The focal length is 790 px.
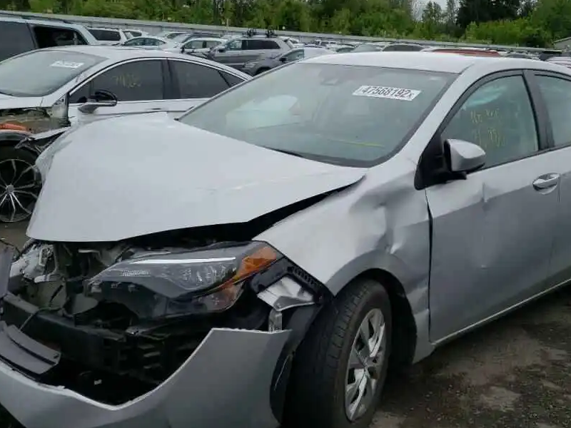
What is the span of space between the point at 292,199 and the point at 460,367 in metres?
1.79

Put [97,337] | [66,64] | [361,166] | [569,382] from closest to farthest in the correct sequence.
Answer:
[97,337] < [361,166] < [569,382] < [66,64]

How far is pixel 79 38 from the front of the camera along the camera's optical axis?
10.5m

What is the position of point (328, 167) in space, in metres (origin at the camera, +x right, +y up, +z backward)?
(0.19, 0.20, -3.43)

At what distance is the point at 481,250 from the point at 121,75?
4.69m

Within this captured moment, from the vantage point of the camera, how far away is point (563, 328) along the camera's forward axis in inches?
196

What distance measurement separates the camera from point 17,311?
10.1ft

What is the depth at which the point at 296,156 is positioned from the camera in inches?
142

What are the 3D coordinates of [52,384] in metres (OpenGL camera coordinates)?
(-0.80, -0.59, -2.72)

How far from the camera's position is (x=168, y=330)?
270cm

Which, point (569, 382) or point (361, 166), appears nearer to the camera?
point (361, 166)

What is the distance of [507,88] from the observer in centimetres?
439

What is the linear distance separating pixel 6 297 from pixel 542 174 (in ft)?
9.31

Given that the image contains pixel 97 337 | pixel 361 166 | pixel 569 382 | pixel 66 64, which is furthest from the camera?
pixel 66 64

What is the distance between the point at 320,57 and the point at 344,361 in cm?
243

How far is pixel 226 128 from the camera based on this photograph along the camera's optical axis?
164 inches

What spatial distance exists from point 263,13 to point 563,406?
63.3m

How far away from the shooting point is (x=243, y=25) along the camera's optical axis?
63843 mm

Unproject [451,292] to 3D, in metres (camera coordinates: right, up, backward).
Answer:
(0.79, -0.37, -3.71)

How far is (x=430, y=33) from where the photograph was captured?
7529cm

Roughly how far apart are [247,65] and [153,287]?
25.6 m

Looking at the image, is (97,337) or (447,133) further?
(447,133)

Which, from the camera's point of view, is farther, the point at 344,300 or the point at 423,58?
the point at 423,58
